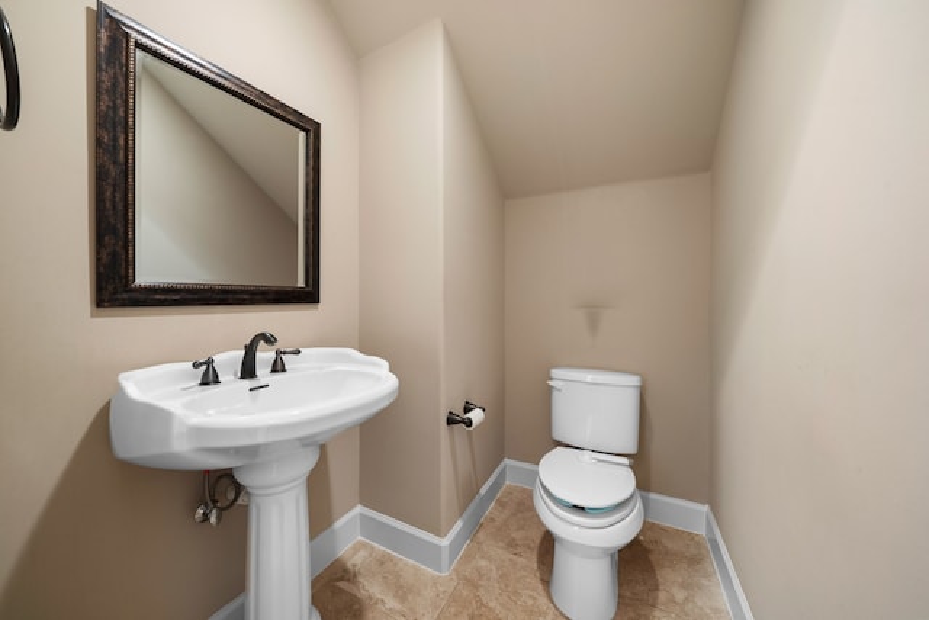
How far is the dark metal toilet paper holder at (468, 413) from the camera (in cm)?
131.1
